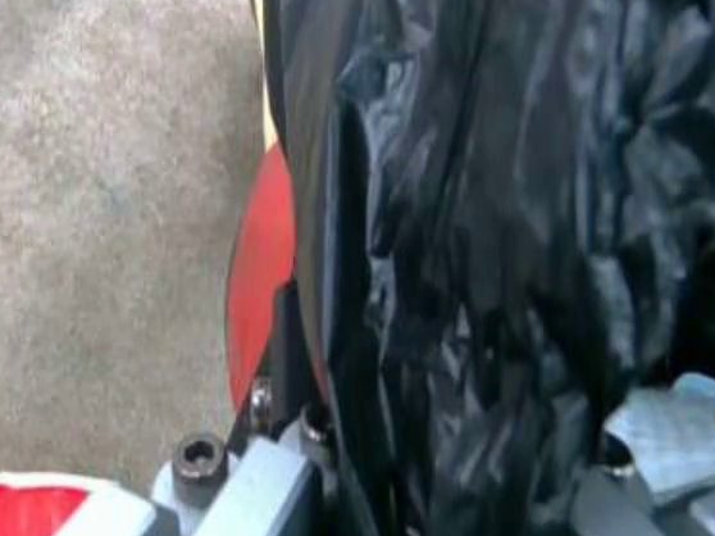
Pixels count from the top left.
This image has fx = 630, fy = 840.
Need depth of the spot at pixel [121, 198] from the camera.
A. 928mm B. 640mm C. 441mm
C.
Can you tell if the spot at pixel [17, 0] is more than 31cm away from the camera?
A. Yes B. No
A.
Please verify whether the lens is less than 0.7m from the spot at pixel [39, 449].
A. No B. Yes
B.
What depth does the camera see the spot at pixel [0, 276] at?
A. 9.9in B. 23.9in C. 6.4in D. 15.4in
D.
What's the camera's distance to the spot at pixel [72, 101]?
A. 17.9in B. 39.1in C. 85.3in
A.
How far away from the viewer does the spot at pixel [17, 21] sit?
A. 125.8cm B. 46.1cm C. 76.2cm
B.
